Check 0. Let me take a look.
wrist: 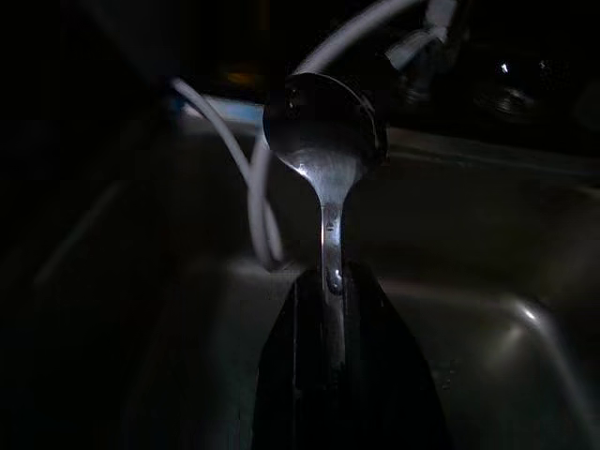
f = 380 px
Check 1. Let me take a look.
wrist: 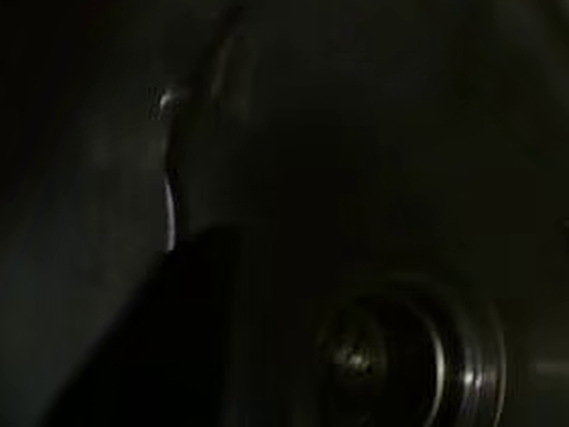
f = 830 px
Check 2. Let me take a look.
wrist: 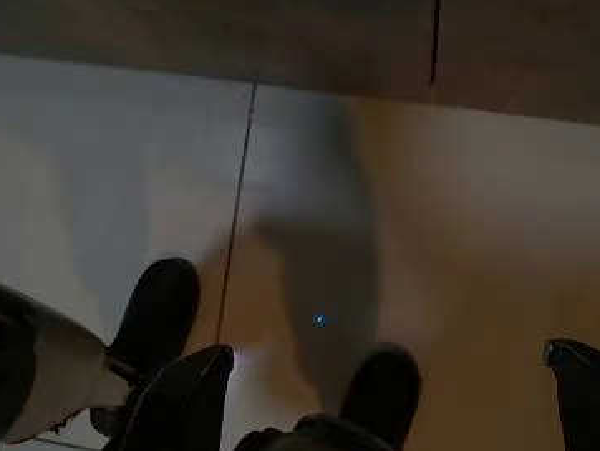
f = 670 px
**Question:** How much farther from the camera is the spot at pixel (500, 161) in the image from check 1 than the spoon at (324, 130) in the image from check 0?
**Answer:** 23.6 cm.

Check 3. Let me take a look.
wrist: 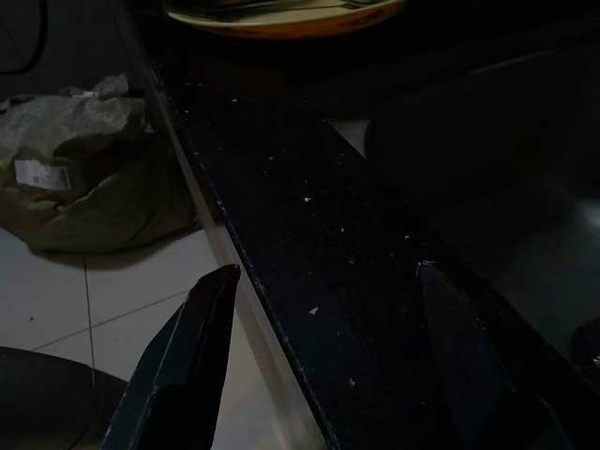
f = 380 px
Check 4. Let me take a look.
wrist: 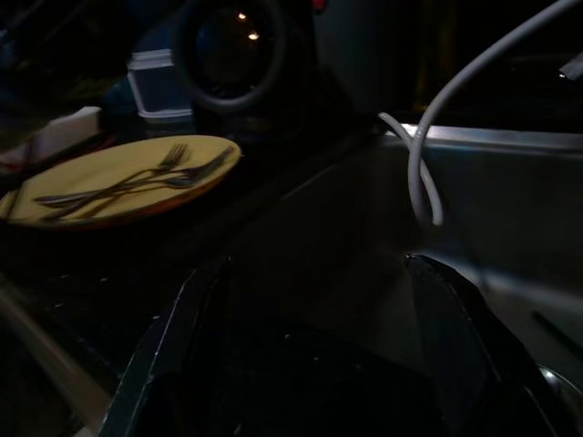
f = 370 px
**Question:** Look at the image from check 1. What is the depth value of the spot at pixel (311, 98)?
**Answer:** Approximately 32.2 cm.

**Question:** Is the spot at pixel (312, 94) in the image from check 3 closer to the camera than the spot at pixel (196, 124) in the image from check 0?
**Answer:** Yes.

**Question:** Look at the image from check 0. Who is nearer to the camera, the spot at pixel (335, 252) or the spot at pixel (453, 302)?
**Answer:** The spot at pixel (335, 252).

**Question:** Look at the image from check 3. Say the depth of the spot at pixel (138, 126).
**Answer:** Approximately 108.3 cm.

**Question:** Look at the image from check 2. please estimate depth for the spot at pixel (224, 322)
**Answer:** Approximately 67.1 cm.

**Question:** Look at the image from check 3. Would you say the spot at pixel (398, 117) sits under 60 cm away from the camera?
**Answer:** Yes.

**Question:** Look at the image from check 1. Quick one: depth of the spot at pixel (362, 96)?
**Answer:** Approximately 33.1 cm.

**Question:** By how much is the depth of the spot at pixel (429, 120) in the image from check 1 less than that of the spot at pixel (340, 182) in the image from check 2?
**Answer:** 31.5 cm.

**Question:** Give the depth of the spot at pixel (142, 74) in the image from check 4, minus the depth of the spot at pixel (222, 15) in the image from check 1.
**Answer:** 30.4 cm.

